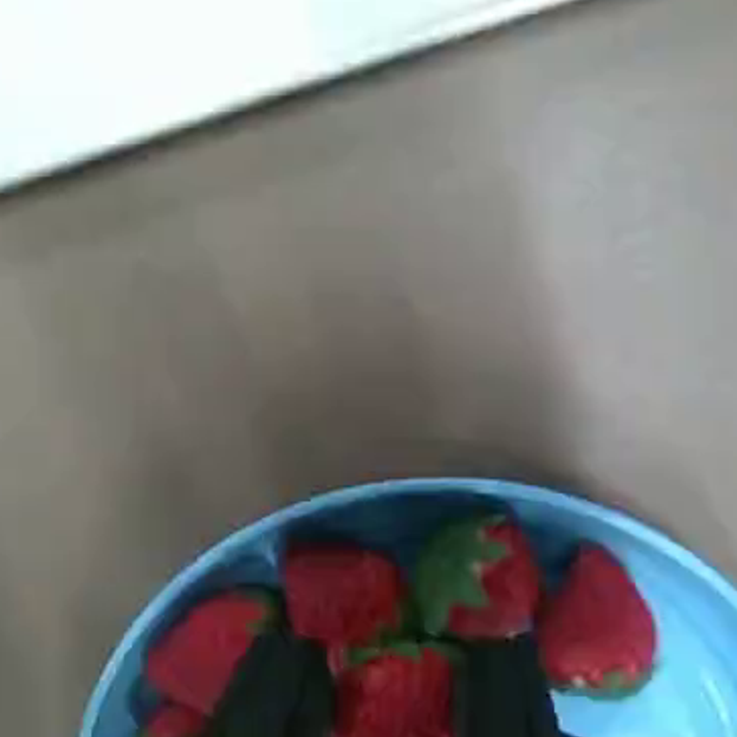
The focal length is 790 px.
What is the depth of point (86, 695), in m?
0.223
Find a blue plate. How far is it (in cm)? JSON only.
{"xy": [727, 705], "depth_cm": 20.6}
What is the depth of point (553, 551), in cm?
19.9
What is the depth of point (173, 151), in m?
0.197
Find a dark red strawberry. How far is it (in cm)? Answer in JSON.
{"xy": [189, 664], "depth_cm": 18.9}
